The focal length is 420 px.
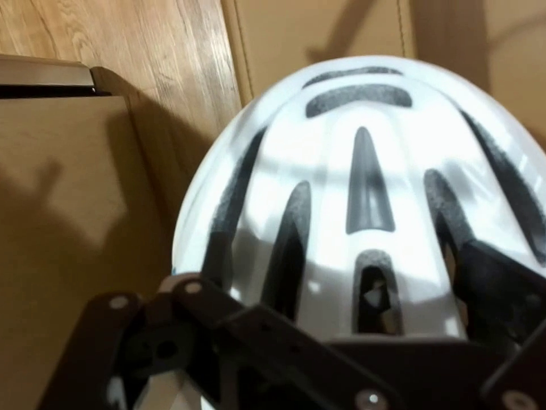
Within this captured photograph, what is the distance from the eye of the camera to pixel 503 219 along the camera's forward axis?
145mm

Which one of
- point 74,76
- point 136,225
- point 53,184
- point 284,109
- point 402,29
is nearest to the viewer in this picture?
point 284,109

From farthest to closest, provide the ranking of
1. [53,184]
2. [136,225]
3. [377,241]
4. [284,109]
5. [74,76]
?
[136,225] → [74,76] → [53,184] → [284,109] → [377,241]

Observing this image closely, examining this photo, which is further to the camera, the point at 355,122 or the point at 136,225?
the point at 136,225

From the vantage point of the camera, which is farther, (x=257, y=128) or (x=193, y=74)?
(x=193, y=74)

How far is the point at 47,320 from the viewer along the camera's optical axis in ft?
2.08

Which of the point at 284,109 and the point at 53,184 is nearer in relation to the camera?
the point at 284,109

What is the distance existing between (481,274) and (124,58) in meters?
0.98

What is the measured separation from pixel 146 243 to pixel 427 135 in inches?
34.99

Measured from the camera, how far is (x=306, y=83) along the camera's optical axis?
0.17 meters

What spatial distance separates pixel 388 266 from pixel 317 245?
0.082 feet

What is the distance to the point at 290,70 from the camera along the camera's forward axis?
24.1 cm

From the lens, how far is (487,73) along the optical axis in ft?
1.41

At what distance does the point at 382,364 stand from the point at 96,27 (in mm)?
1053

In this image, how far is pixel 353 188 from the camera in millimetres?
148

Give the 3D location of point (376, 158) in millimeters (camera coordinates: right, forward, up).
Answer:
(37, 148, 17)

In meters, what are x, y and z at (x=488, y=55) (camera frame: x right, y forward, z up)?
(0.218, 0.424, 0.151)

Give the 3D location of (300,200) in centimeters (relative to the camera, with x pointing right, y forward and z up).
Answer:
(1.0, 15.4, 0.2)

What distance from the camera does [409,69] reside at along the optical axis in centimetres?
17.0

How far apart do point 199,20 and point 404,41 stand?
2.573 ft

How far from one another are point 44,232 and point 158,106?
1.417 ft

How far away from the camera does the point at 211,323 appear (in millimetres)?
98

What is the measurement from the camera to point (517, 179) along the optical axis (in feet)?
0.49
